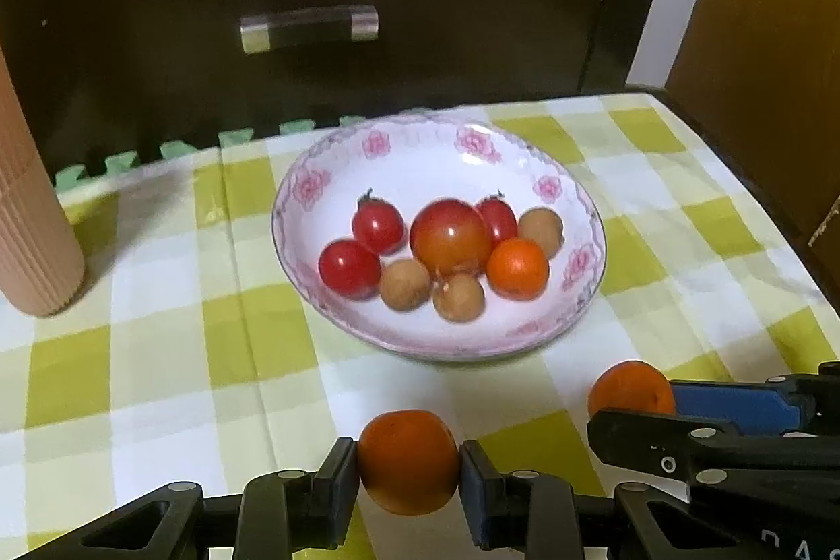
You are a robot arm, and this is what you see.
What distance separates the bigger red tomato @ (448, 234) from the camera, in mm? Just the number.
243

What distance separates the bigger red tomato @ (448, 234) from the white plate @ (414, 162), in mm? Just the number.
93

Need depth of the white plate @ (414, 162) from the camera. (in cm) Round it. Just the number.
31

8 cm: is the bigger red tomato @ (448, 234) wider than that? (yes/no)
no

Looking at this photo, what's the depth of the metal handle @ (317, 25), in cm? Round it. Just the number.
27

